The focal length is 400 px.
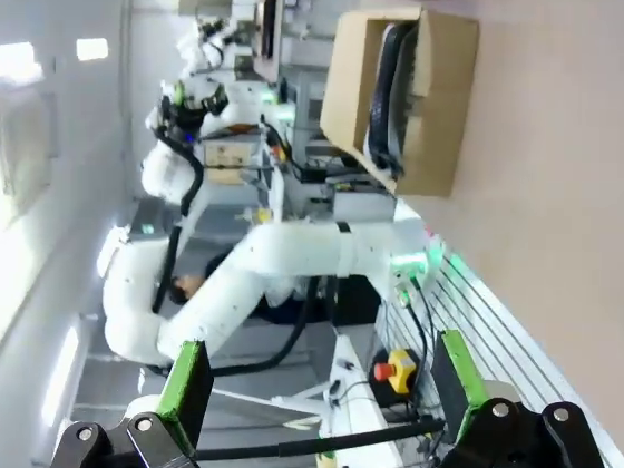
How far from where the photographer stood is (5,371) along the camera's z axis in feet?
6.719

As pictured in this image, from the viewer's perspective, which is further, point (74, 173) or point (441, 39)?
point (74, 173)

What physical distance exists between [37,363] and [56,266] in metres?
0.909

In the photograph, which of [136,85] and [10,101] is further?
[136,85]

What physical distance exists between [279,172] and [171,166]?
70.25 inches

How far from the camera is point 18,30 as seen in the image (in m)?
2.199

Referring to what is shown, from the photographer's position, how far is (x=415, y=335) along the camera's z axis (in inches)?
36.20

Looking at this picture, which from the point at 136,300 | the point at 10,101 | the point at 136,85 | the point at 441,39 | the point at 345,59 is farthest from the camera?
the point at 136,85

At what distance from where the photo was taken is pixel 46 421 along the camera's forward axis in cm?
245.4

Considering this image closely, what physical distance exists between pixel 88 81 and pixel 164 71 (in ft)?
5.096

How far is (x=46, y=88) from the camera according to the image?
2.794 meters

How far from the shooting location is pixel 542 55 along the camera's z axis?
34.5cm

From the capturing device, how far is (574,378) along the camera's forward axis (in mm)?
312

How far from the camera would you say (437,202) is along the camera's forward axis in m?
0.579

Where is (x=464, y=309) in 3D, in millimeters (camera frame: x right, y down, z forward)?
(293, 143, 735)

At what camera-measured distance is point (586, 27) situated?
278 mm

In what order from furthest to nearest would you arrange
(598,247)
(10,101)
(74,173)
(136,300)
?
(74,173)
(10,101)
(136,300)
(598,247)

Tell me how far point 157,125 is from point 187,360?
85.0cm

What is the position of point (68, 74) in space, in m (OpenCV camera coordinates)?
(-2.351, -1.575, 3.241)

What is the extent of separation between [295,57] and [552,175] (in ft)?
11.551

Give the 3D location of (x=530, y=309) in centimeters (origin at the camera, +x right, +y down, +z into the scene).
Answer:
(23.3, 7.9, 38.4)

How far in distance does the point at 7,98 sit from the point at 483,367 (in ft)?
10.235

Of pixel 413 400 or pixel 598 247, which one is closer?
pixel 598 247
